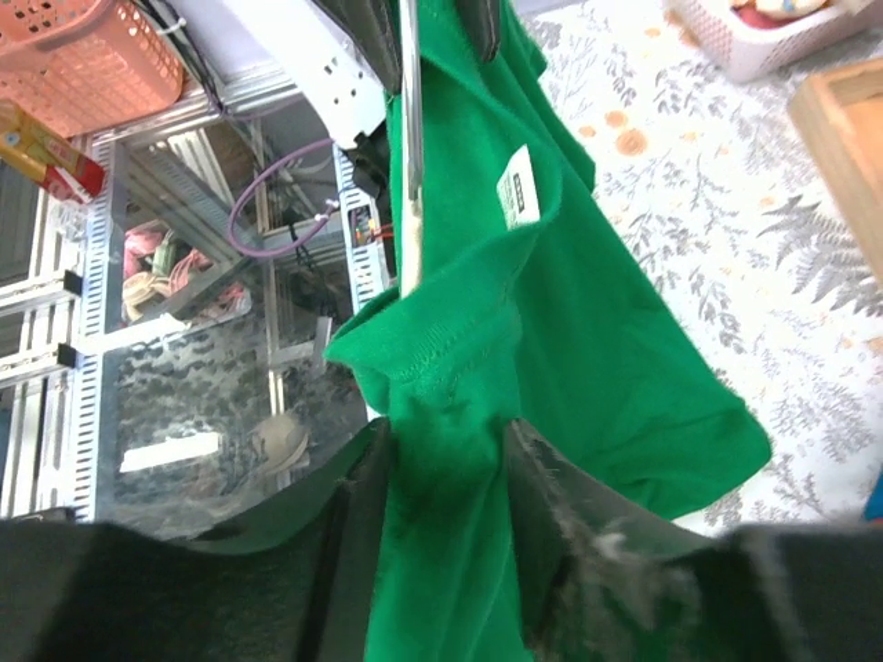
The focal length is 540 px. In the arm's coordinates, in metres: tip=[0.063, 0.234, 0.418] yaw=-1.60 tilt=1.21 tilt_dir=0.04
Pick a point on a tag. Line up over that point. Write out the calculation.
Tag: pixel (516, 189)
Going straight down, the gripper lands at: (445, 406)
Offset right in the image ≈ 0.021 m
Offset up in the image ≈ 0.087 m
Image right, in the arm's axes = (cos(yaw), sin(yaw)) = (cos(-1.60), sin(-1.60)) = (-0.029, -1.000)
Image up, in the arm's axes = (-sin(yaw), cos(yaw)) = (1.000, -0.029)
Move = offset right × image right + offset up × image up = 0.021 × (-0.029, -1.000) + 0.087 × (1.000, -0.029) = (0.086, -0.024) m
Goal = tip + move = (0.063, 0.234) + (0.086, -0.024) = (0.149, 0.210) m
Distance to move = √(0.086² + (-0.024)²) = 0.089 m
Lined up before the move (within 0.02 m)? 0.089 ≥ 0.02, so no
